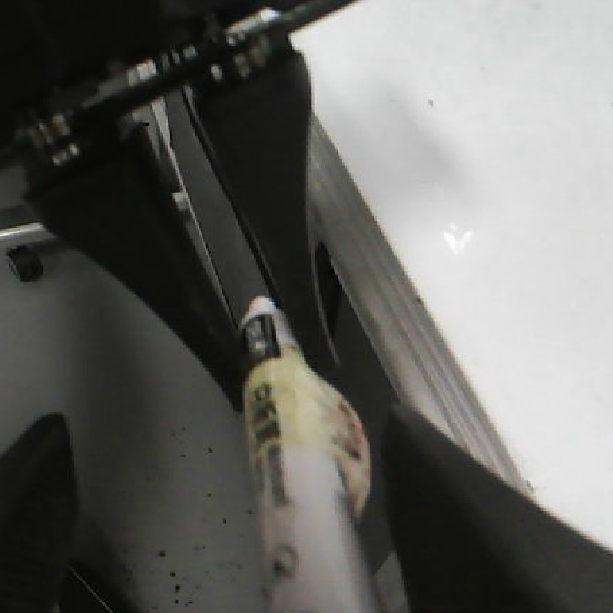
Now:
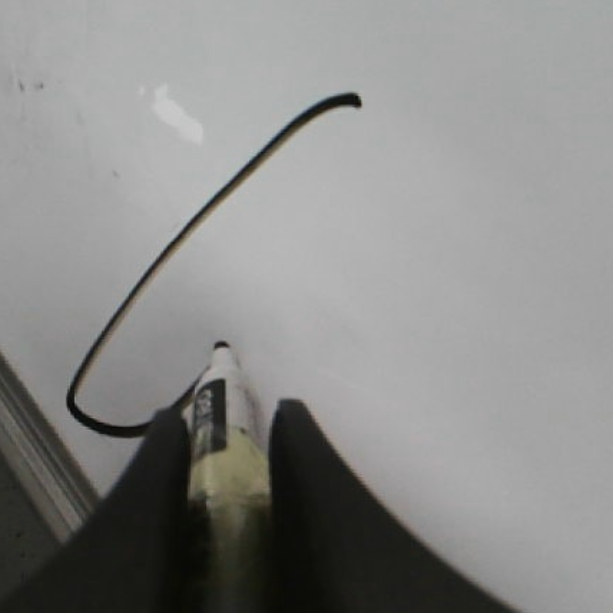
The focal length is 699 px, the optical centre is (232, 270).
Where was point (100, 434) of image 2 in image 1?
out of view
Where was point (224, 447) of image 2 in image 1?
moved
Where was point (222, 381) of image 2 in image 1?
moved
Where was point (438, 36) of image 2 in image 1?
out of view
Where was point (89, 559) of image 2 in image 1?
on the gripper
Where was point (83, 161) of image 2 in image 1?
out of view
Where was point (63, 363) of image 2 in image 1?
out of view
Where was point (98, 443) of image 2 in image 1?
out of view
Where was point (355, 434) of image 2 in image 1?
out of view
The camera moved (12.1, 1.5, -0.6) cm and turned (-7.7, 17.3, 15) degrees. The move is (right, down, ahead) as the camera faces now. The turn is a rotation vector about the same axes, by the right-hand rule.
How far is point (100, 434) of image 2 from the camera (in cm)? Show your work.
Same point in image 1: out of view, so can't triangulate
Depth by eye ≈ 20.7 cm
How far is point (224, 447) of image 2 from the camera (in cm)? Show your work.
Same point in image 1: it moved, so can't triangulate
Depth by eye ≈ 10.6 cm
